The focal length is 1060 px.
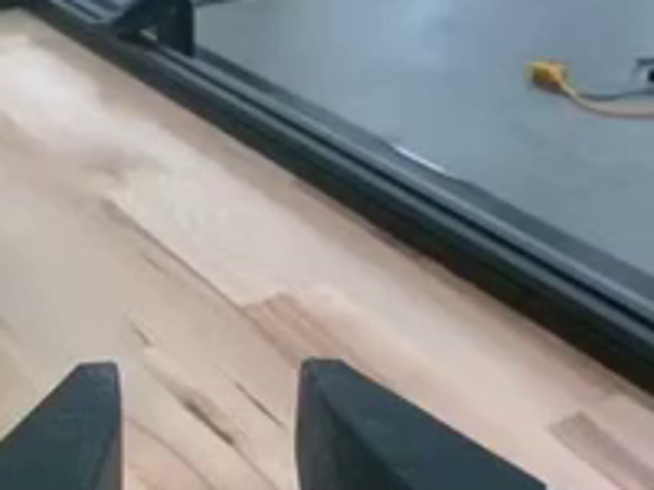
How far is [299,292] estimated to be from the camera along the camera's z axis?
456 mm

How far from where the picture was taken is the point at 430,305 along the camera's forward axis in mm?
460

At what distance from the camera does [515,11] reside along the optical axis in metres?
3.56

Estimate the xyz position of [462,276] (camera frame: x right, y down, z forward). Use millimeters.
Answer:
(55, 13, 481)

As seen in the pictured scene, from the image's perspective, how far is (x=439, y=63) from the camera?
3.11m

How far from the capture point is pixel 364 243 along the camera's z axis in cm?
49.9

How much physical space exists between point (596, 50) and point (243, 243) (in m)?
2.97

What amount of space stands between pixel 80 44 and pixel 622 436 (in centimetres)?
46.0

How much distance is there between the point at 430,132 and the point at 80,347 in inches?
91.74

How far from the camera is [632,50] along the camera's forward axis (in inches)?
130.15

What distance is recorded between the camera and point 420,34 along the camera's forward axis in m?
3.32

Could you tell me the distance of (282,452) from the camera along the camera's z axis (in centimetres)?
36.6

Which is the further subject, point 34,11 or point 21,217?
point 34,11

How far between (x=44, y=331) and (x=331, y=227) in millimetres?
158

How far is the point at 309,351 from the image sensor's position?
42.1cm

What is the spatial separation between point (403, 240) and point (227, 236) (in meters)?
0.08

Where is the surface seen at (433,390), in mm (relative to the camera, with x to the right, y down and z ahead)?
(36, 53, 407)

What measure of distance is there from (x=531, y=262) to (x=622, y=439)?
0.10m

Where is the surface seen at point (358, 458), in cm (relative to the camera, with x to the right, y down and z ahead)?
(0.2, 1.7, 8.8)
